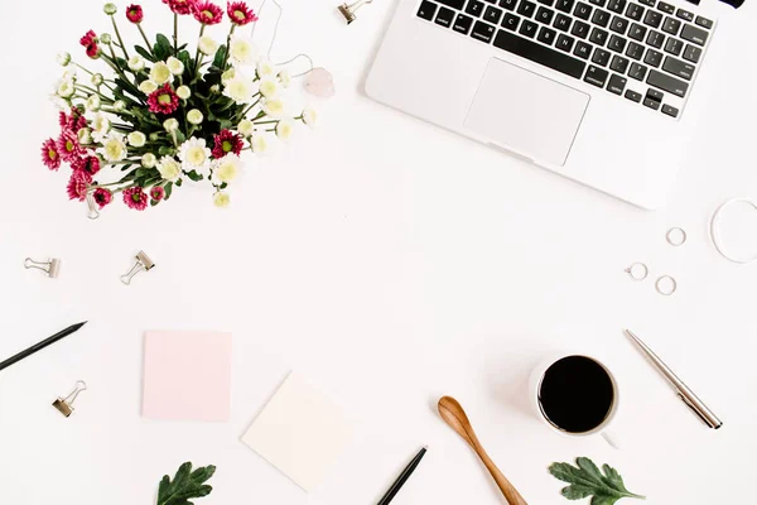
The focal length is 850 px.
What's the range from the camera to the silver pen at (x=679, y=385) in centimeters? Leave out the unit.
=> 83.0
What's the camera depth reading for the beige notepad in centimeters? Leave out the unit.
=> 83.4
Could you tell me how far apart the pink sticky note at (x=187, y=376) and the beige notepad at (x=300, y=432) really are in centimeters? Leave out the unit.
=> 12.5
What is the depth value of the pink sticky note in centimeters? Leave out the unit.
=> 83.8
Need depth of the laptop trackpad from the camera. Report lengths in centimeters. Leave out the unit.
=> 82.7
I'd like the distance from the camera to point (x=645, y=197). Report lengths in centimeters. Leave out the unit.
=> 82.9
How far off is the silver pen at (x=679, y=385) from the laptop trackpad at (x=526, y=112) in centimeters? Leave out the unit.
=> 30.6
